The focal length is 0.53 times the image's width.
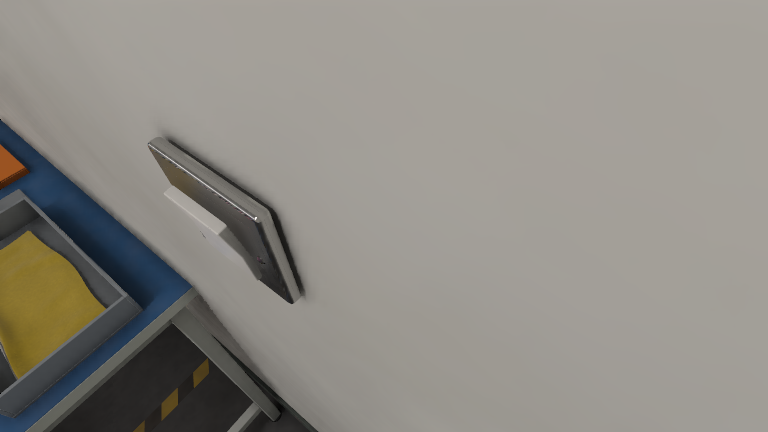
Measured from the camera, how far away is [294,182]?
156 millimetres

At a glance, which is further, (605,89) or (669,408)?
(669,408)

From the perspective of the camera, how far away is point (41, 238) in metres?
0.707

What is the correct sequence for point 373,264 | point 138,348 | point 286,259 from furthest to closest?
point 138,348
point 286,259
point 373,264

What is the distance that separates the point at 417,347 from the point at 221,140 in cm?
12.6

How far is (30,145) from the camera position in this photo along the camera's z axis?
888 mm

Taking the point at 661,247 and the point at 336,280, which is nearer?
the point at 661,247

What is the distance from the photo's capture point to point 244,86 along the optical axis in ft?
0.432

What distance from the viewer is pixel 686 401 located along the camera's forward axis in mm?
98

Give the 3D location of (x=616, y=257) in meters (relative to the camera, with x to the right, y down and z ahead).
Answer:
(0.046, 0.008, 0.082)

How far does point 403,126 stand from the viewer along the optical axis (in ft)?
0.317

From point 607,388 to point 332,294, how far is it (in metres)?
0.138

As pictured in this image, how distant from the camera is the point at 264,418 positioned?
1.271 m

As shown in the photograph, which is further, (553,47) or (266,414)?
(266,414)

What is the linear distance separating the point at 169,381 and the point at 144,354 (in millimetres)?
143

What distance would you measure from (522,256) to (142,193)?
38.9 cm

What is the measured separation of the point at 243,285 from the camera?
1.219ft

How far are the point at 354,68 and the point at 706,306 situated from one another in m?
0.085

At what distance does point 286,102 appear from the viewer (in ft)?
0.400

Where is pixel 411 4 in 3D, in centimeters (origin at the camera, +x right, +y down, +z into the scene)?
(0.5, -3.8, 7.4)

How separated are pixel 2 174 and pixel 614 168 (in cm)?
105.1

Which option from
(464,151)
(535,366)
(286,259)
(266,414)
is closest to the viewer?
(464,151)

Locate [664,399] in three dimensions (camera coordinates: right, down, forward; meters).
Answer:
(0.069, 0.045, 0.102)
